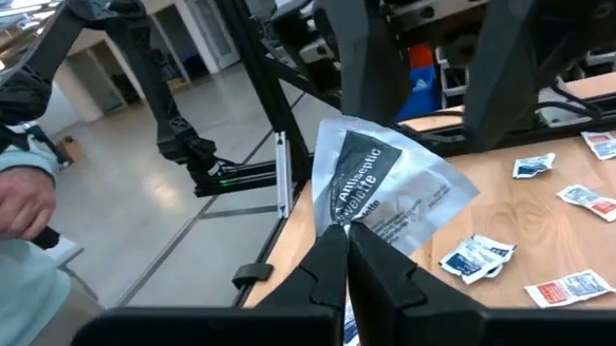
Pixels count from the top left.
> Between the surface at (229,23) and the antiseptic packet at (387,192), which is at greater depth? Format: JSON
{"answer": "surface at (229,23)"}
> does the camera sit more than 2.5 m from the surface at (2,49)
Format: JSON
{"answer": true}
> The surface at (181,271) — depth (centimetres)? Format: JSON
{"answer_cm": 216.4}
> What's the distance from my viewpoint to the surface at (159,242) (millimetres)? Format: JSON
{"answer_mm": 2607}
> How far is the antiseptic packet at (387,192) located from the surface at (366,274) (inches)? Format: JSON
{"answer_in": 1.5}
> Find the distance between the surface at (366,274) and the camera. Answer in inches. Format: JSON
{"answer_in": 3.0}
